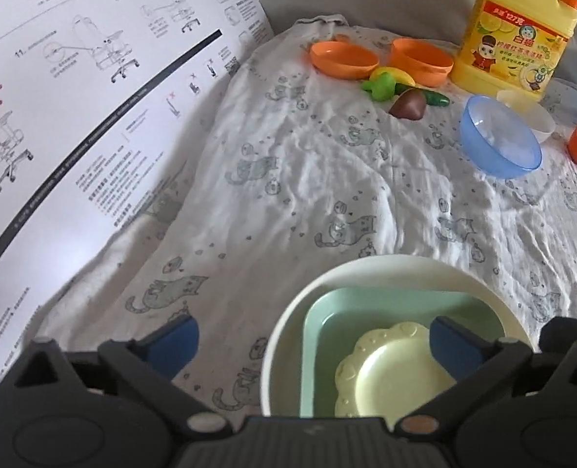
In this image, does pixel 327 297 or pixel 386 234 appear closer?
pixel 327 297

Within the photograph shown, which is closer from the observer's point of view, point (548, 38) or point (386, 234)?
point (386, 234)

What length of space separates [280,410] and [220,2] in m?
0.533

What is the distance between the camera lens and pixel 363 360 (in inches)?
8.33

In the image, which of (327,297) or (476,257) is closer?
(327,297)

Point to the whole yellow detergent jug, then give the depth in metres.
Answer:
(516, 26), 0.362 metres

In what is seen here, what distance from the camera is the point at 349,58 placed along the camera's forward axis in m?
0.464

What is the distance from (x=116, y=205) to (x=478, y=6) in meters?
0.514

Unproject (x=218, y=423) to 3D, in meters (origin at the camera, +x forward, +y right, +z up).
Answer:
(0.062, -0.014, -0.036)

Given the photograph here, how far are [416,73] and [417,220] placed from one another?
25.5 cm

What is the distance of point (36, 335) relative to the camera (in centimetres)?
21.3

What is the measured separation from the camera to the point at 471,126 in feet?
1.039

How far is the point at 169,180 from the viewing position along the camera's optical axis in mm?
344

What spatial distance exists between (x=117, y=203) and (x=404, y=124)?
31.4 centimetres

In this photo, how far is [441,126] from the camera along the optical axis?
39.4cm

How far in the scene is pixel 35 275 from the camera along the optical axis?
0.228 m

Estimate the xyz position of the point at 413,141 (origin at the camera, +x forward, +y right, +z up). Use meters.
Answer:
(0.367, 0.134, 0.100)

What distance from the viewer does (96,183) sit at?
0.279 meters
